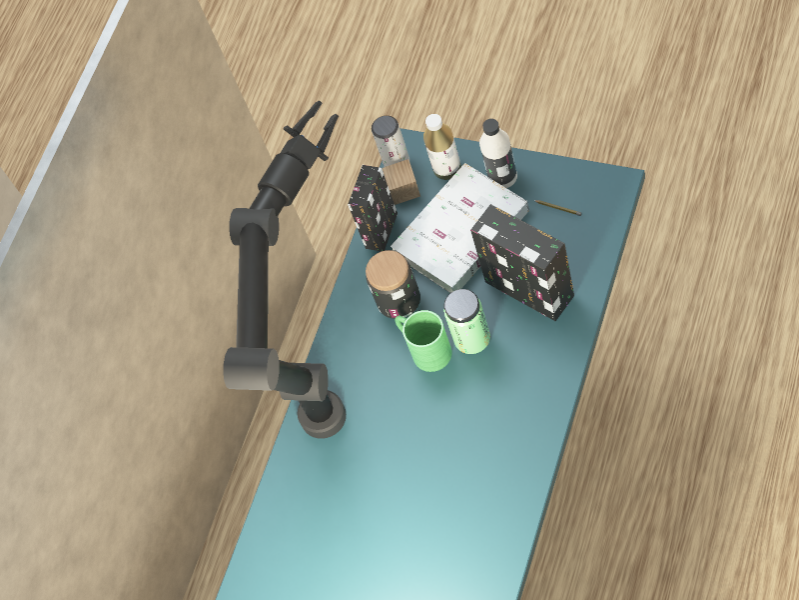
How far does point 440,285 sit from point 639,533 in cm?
79.1

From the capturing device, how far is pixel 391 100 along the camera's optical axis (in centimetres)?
400.9

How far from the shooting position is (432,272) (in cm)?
293.0

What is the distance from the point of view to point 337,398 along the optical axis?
2.841 metres

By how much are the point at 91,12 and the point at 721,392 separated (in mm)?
2060

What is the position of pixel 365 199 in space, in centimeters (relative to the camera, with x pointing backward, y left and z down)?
(-287.7, 6.3, -18.5)

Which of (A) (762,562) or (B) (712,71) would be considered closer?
(A) (762,562)

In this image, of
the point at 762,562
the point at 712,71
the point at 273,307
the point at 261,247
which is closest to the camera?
the point at 261,247

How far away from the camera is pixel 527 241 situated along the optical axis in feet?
8.974

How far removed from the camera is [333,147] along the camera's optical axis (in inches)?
156.44

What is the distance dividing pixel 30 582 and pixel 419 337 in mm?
831

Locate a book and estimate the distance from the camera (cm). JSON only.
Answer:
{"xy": [449, 225], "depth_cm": 297.1}

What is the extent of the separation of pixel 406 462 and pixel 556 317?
384 millimetres

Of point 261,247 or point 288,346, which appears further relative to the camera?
point 288,346

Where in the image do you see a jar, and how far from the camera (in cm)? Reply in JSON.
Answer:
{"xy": [466, 321], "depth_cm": 276.1}

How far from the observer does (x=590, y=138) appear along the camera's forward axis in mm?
3843

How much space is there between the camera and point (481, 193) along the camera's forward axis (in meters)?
2.992

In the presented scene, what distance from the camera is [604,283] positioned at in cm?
289.0

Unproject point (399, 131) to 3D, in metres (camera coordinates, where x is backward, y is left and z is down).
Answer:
(-2.991, 0.001, -0.322)
